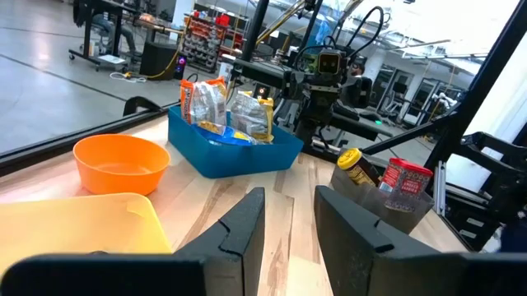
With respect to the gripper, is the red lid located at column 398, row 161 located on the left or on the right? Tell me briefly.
I'm going with right.
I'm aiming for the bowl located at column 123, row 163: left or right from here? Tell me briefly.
I'm going with left.
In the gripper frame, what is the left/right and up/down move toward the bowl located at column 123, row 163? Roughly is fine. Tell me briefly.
You'd move 23 centimetres to the left and 10 centimetres down.
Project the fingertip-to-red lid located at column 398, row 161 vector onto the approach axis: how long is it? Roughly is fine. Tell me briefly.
I'd say 32 centimetres.
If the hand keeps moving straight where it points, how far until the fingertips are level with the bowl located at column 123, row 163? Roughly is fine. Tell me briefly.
Still 28 centimetres.
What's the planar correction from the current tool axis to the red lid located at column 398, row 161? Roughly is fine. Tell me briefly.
It's 21 centimetres to the right and 12 centimetres down.
